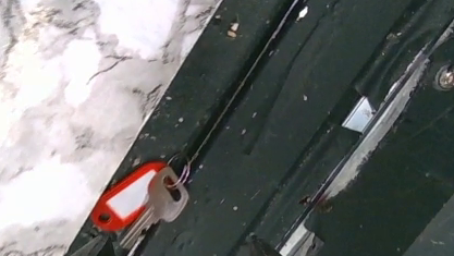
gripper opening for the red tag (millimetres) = 18
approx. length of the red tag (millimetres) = 46
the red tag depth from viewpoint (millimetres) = 205
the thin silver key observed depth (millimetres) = 203
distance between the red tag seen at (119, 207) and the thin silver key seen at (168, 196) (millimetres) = 24
